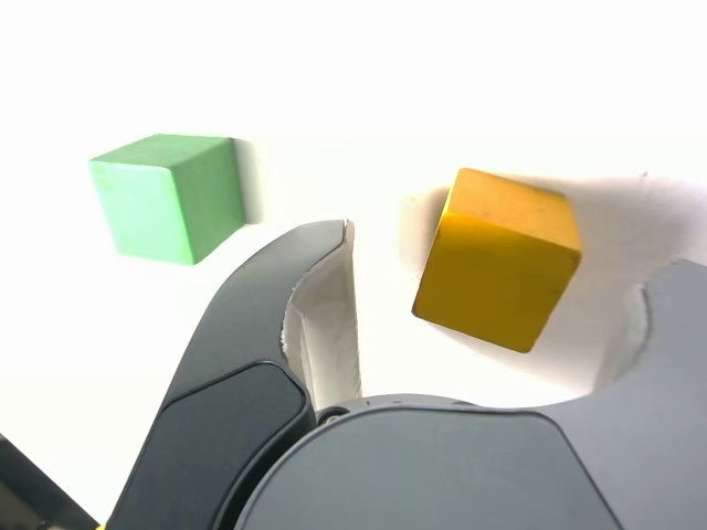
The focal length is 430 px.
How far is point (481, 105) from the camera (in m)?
0.142
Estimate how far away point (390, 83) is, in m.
0.148
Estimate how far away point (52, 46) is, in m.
0.180
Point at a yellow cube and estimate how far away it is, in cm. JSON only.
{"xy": [504, 258], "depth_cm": 12.1}
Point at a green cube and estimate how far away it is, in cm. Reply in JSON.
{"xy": [168, 188], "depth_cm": 15.1}
